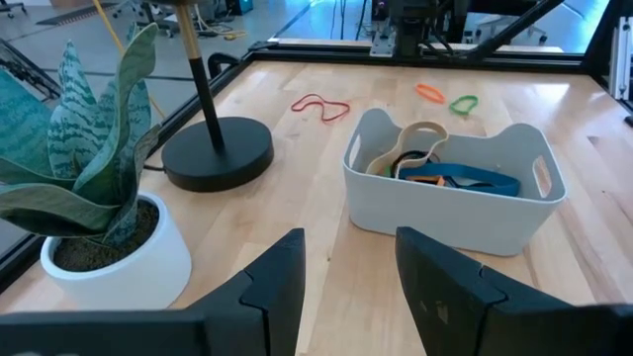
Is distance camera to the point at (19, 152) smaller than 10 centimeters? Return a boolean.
false
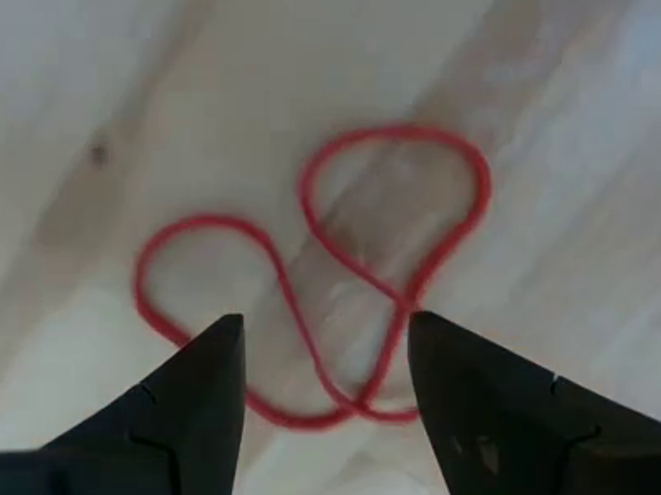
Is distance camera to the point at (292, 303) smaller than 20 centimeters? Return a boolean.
true
